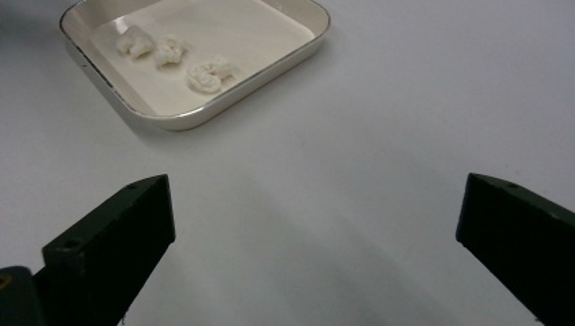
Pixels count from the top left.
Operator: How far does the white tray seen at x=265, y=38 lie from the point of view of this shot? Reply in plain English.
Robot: Seen from the camera, the white tray seen at x=265, y=38 lies at a depth of 218 millimetres.
